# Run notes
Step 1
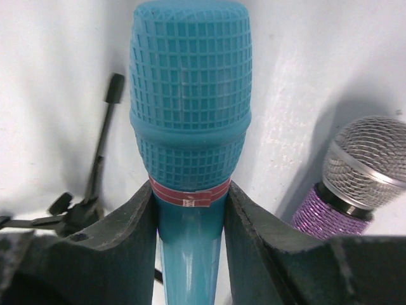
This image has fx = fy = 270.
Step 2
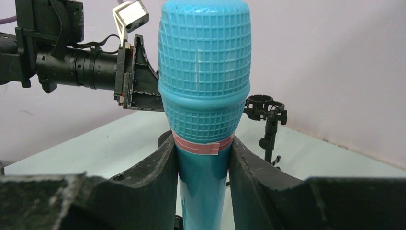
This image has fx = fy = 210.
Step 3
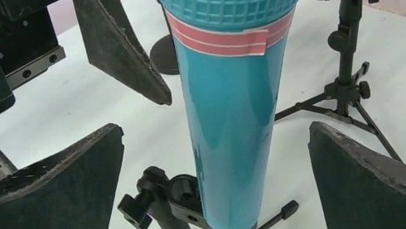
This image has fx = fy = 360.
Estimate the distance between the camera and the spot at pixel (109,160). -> 13.2 cm or so.
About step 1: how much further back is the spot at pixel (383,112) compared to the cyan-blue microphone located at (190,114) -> The spot at pixel (383,112) sits 10.2 cm further back.
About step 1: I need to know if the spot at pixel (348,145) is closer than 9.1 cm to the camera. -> no
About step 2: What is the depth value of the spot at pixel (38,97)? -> Maybe 65.4 cm.
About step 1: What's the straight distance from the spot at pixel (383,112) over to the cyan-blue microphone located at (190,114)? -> Roughly 16.2 cm in a straight line.
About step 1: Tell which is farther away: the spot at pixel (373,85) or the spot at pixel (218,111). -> The spot at pixel (373,85).
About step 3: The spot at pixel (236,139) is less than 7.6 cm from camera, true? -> no
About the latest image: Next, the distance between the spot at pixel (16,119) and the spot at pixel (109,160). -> roughly 54.1 cm
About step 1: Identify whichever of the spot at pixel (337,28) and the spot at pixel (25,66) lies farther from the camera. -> The spot at pixel (25,66).
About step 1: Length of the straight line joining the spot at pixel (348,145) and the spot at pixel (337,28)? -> My estimate is 7.3 cm.
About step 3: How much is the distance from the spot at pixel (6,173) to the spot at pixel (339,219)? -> Approximately 13.8 cm.
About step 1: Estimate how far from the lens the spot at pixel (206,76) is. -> Approximately 8.0 cm.
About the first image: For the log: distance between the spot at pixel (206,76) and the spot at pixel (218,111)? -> I get 1.2 cm.
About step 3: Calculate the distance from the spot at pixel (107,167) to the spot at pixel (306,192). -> Looks like 32.0 cm.
